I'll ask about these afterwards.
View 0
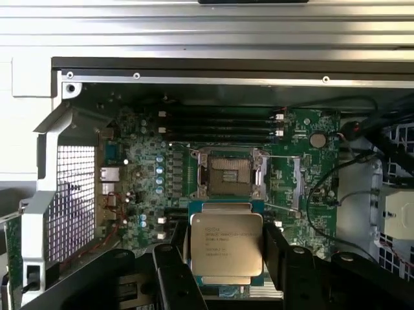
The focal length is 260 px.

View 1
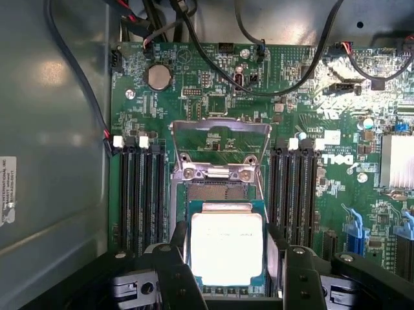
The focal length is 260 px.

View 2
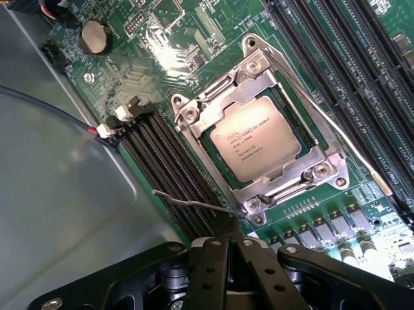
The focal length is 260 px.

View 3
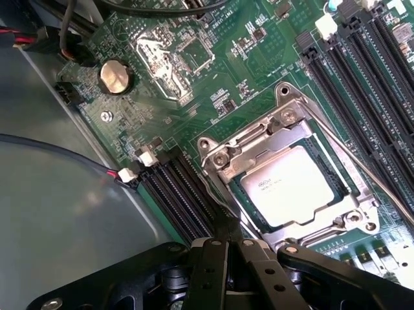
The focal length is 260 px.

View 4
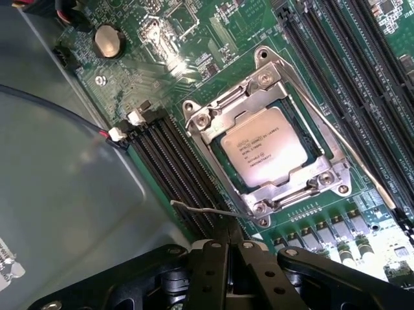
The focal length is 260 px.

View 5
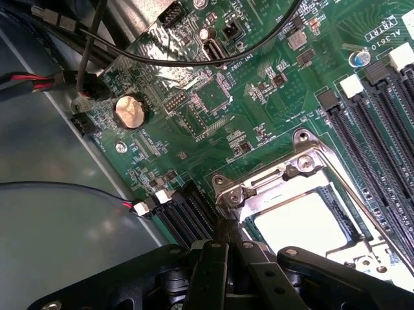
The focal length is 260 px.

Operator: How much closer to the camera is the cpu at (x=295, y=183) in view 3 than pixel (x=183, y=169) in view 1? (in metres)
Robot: 0.063 m.
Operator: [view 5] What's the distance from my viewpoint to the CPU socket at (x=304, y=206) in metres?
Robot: Around 0.143 m.
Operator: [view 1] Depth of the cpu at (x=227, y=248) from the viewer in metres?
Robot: Around 0.135 m.
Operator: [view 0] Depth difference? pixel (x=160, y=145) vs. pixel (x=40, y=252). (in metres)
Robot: Around 0.150 m.
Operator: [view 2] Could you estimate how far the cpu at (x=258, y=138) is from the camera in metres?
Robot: Around 0.147 m.
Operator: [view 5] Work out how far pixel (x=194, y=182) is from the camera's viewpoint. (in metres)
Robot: Around 0.167 m.
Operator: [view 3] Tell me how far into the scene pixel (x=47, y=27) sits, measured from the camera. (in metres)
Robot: Around 0.129 m.
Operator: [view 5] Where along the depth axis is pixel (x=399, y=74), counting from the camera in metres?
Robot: Around 0.105 m.
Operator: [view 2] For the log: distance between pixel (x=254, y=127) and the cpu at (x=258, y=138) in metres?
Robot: Around 0.007 m.
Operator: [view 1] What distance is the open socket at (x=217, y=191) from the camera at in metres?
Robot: Around 0.208 m.
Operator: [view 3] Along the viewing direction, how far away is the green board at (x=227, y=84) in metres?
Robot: Around 0.147 m.
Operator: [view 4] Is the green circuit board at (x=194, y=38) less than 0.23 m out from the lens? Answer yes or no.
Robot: Yes.
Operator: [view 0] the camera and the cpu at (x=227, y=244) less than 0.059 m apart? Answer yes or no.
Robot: No.
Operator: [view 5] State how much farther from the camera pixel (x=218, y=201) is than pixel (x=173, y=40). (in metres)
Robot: Around 0.021 m.
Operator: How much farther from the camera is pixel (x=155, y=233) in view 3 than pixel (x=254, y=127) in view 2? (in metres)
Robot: 0.034 m.
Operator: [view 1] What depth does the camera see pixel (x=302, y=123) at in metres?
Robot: Around 0.210 m.
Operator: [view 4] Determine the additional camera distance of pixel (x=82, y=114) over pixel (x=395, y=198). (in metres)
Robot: Around 0.036 m.
